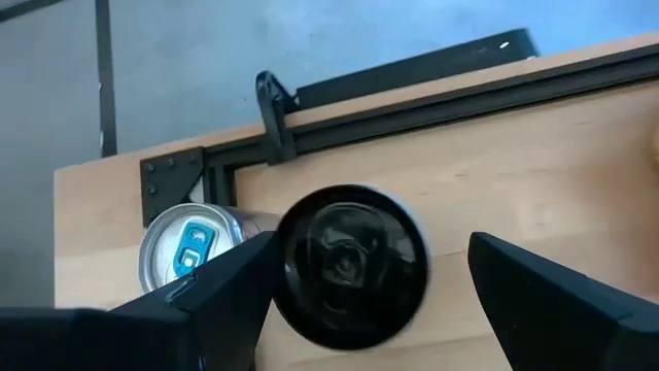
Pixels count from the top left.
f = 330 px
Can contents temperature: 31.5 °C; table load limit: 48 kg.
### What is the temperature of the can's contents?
31.5 °C

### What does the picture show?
A top-down view of a wooden table with a silver-topped can beside a round, glossy black container, with dark gripper fingers at the bottom.

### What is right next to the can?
A round, glossy black bowl or cup.

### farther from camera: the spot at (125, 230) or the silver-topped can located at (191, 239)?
the spot at (125, 230)

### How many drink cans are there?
There is one drink can.

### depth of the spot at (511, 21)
approximately 110.8 centimeters

